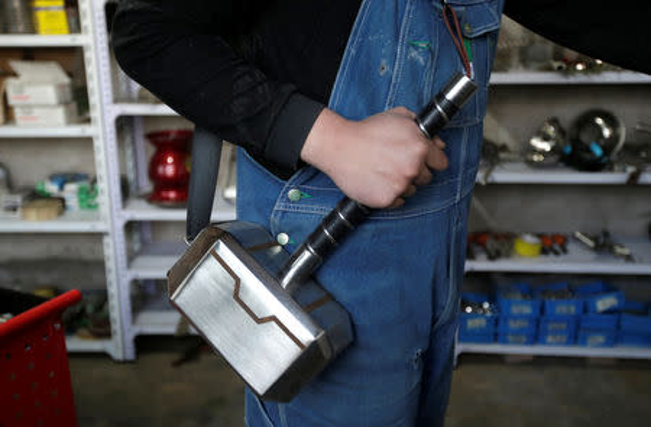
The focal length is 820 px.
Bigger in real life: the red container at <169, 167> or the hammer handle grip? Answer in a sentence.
Of the red container at <169, 167> and the hammer handle grip, the object with the longer maximum extent is the hammer handle grip.
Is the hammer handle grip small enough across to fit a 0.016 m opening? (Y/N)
N
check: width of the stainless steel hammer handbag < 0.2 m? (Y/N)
N
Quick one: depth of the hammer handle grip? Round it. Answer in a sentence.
The camera is separated from the hammer handle grip by 1.0 m.
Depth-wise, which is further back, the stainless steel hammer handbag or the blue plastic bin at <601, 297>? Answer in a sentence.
Between the stainless steel hammer handbag and the blue plastic bin at <601, 297>, the more distant from the lens is the blue plastic bin.
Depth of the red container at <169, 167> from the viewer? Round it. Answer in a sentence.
Measured from the camera, the red container at <169, 167> is 2.1 m away.
